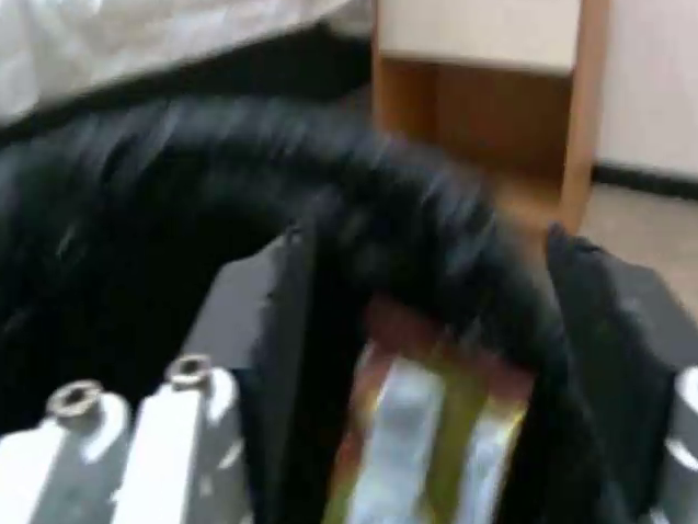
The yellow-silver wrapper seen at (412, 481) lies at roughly 21.4 centimeters from the camera.
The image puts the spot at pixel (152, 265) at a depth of 20.4 centimeters.
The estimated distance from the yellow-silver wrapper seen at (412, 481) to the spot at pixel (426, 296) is 5.7 centimeters.
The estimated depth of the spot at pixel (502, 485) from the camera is 20.0 centimeters.
